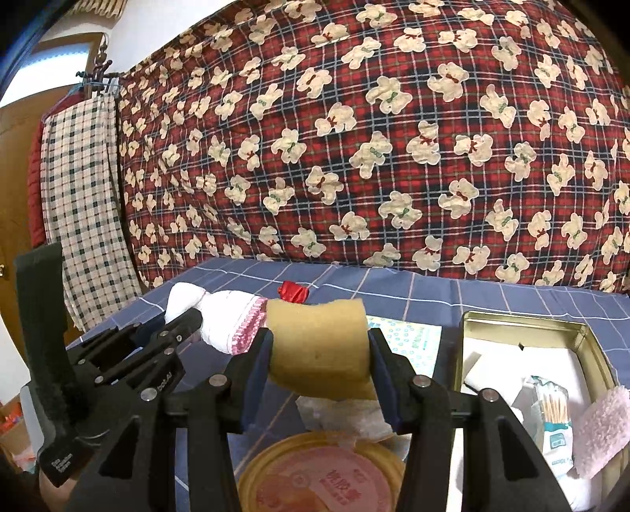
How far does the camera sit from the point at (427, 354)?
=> 18.7 cm.
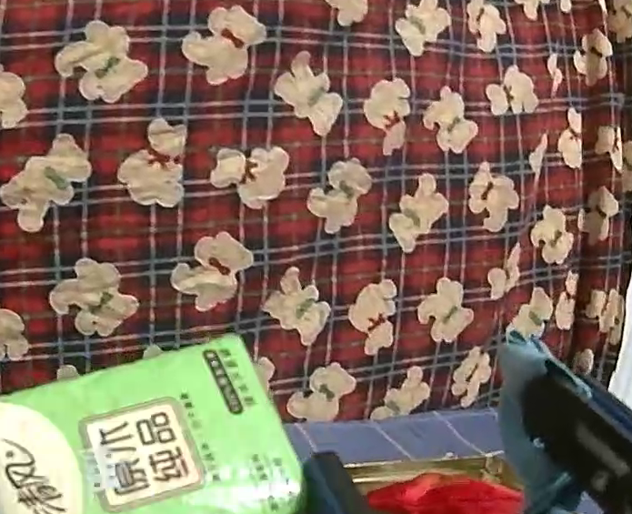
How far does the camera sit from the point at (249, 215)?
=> 51.3 cm.
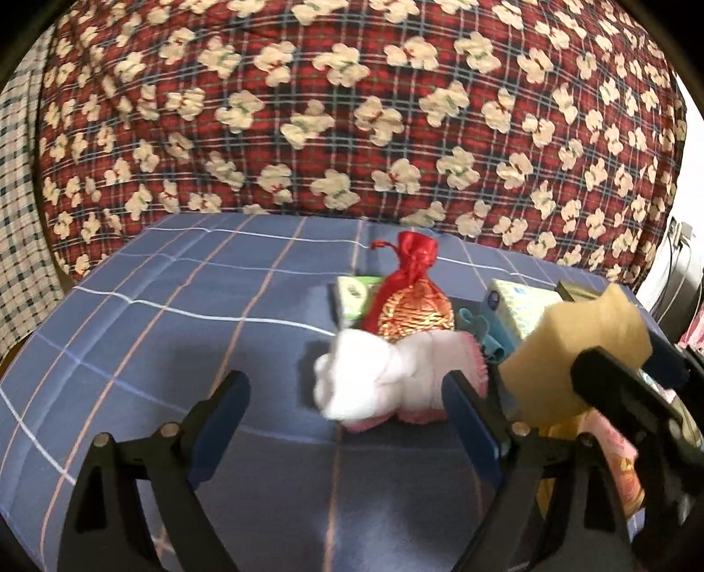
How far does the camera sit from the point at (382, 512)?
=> 11.3 cm.
